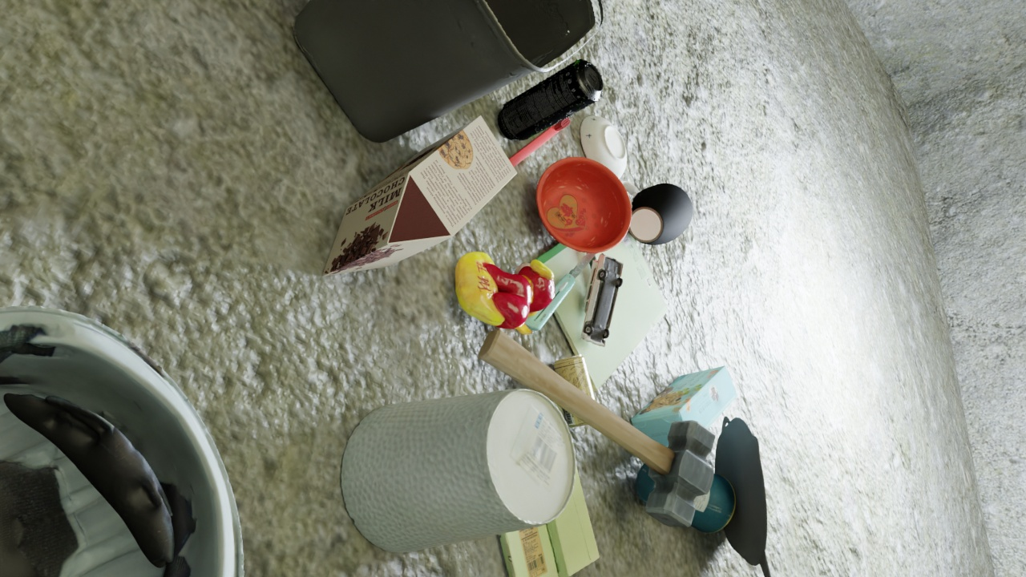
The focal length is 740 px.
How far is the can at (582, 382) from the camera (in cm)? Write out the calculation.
Endpoints: (567, 357), (583, 425)
True size ≈ 8.1 cm
Size in the image = √((583 − 567)² + (425 − 357)²) = 70 px
Distance from the camera = focal length × true size / size in the image = 740 × 8.1 / 70 = 85.6 cm
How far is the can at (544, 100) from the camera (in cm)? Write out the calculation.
Endpoints: (500, 132), (600, 73)
True size ≈ 14.1 cm
Size in the image = √((600 − 500)² + (132 − 73)²) = 116 px
Distance from the camera = focal length × true size / size in the image = 740 × 14.1 / 116 = 89.9 cm
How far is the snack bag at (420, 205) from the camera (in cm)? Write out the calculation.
Endpoints: (324, 273), (503, 149)
True size ≈ 21.0 cm
Size in the image = √((503 − 324)² + (273 − 149)²) = 218 px
Distance from the camera = focal length × true size / size in the image = 740 × 21.0 / 218 = 71.3 cm
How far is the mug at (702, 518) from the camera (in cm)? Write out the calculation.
Endpoints: (634, 494), (734, 506)
True size ≈ 12.9 cm
Size in the image = √((734 − 634)² + (506 − 494)²) = 101 px
Distance from the camera = focal length × true size / size in the image = 740 × 12.9 / 101 = 94.5 cm
